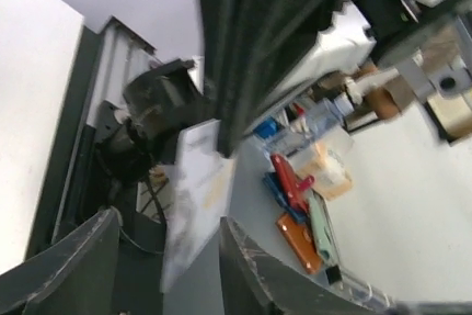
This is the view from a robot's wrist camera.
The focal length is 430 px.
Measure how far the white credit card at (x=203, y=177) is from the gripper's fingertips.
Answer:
2.0 cm
